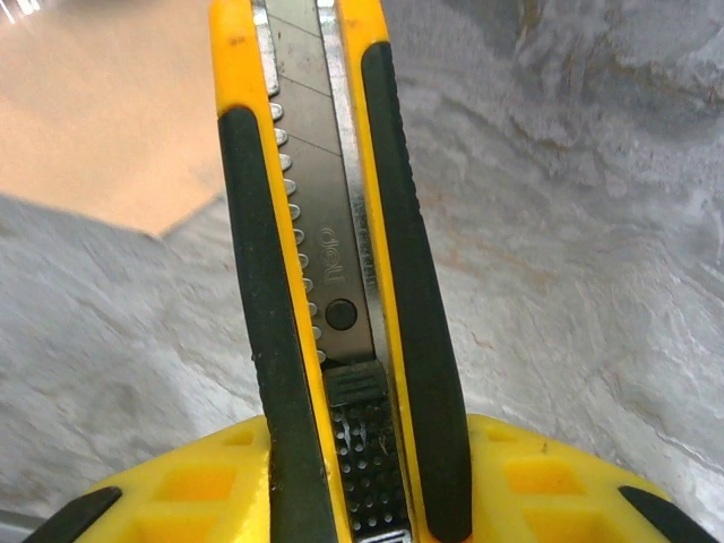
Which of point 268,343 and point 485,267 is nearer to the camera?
point 268,343

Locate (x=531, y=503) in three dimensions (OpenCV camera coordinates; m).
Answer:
(0.023, 0.032, 0.060)

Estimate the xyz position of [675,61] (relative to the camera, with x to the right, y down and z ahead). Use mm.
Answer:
(184, -124, 258)

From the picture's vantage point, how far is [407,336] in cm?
7.3

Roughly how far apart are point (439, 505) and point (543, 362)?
0.200 metres

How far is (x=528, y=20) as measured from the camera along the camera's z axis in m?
0.265

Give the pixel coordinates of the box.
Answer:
(102, 113)

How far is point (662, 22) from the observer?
0.852 feet

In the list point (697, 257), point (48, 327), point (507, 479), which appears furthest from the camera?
point (48, 327)

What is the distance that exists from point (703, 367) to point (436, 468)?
24.9cm

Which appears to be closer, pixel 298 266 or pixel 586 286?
pixel 298 266

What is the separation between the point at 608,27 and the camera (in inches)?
10.31

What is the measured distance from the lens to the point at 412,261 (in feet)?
0.238

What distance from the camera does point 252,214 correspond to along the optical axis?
71 mm

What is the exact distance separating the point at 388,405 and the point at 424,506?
0.057 feet

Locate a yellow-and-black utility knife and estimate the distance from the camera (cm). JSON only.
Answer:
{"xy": [328, 226], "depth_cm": 8.0}

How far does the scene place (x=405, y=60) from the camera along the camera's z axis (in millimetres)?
269

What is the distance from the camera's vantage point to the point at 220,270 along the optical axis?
268 mm
